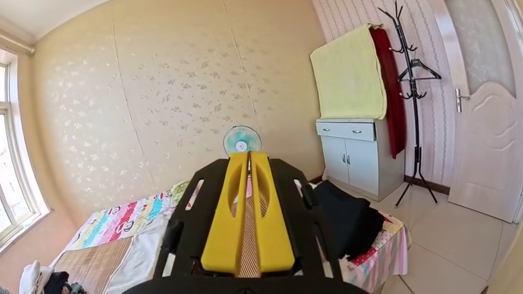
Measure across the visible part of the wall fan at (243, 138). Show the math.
True span ~ 34.2 cm
Opposite edges: (223, 141), (259, 137)
Span in pixels = sqrt((259 - 223)**2 + (141 - 137)**2) = 36 px
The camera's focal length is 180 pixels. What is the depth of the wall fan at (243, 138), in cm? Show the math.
Depth = focal length * true span / span in pixels = 180 * 34.2 / 36 = 171.0 cm
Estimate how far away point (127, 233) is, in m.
1.167
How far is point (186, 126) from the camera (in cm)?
186.0
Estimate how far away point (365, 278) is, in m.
0.509
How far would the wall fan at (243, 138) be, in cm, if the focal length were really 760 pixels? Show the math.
Depth = focal length * true span / span in pixels = 760 * 34.2 / 36 = 722.0 cm
